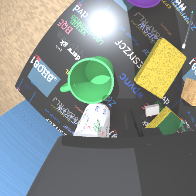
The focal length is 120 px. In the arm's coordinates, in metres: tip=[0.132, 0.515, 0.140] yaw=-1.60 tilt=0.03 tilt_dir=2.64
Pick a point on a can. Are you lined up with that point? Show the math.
Can: pixel (94, 121)
Where the gripper would land: (121, 83)
Error right in the image ≈ -0.053 m
Error up in the image ≈ -0.048 m
Image right, in the arm's axes = (cos(yaw), sin(yaw)) = (cos(-1.60), sin(-1.60)) = (-0.029, -1.000)
Image up, in the arm's axes = (-sin(yaw), cos(yaw)) = (1.000, -0.029)
Move = error right × image right + error up × image up = -0.053 × (-0.029, -1.000) + (-0.048) × (1.000, -0.029) = (-0.046, 0.054) m
New position = tip + move = (0.132, 0.515) + (-0.046, 0.054) = (0.086, 0.569) m
Distance to move = √((-0.046)² + 0.054²) = 0.071 m
Lined up (within 0.02 m)? 0.071 ≥ 0.02, so no
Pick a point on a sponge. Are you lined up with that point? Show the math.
Sponge: pixel (160, 68)
Where the gripper would land: (121, 83)
Error right in the image ≈ 0.078 m
Error up in the image ≈ 0.042 m
Image right, in the arm's axes = (cos(yaw), sin(yaw)) = (cos(-1.60), sin(-1.60)) = (-0.029, -1.000)
Image up, in the arm's axes = (-sin(yaw), cos(yaw)) = (1.000, -0.029)
Move = error right × image right + error up × image up = 0.078 × (-0.029, -1.000) + 0.042 × (1.000, -0.029) = (0.040, -0.079) m
New position = tip + move = (0.132, 0.515) + (0.040, -0.079) = (0.172, 0.436) m
Distance to move = √(0.040² + (-0.079)²) = 0.089 m
Lined up (within 0.02 m)? 0.089 ≥ 0.02, so no
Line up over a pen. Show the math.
Pen: pixel (187, 30)
Where the gripper would land: (121, 83)
Error right in the image ≈ 0.167 m
Error up in the image ≈ 0.142 m
Image right, in the arm's axes = (cos(yaw), sin(yaw)) = (cos(-1.60), sin(-1.60)) = (-0.029, -1.000)
Image up, in the arm's axes = (-sin(yaw), cos(yaw)) = (1.000, -0.029)
Move = error right × image right + error up × image up = 0.167 × (-0.029, -1.000) + 0.142 × (1.000, -0.029) = (0.137, -0.171) m
New position = tip + move = (0.132, 0.515) + (0.137, -0.171) = (0.269, 0.344) m
Distance to move = √(0.137² + (-0.171)²) = 0.219 m
Already lined up (within 0.02 m)? 0.219 ≥ 0.02, so no
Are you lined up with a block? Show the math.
Block: pixel (152, 109)
Where the gripper would land: (121, 83)
Error right in the image ≈ 0.079 m
Error up in the image ≈ -0.065 m
Image right, in the arm's axes = (cos(yaw), sin(yaw)) = (cos(-1.60), sin(-1.60)) = (-0.029, -1.000)
Image up, in the arm's axes = (-sin(yaw), cos(yaw)) = (1.000, -0.029)
Move = error right × image right + error up × image up = 0.079 × (-0.029, -1.000) + (-0.065) × (1.000, -0.029) = (-0.067, -0.077) m
New position = tip + move = (0.132, 0.515) + (-0.067, -0.077) = (0.065, 0.438) m
Distance to move = √((-0.067)² + (-0.077)²) = 0.102 m
Lined up (within 0.02 m)? 0.102 ≥ 0.02, so no
